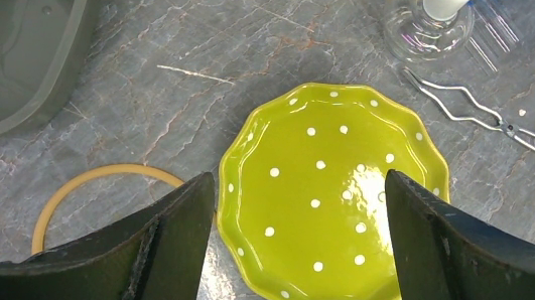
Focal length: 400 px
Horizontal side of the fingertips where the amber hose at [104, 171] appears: left
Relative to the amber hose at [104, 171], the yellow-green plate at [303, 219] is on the right in the image.
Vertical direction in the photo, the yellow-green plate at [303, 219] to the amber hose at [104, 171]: up.
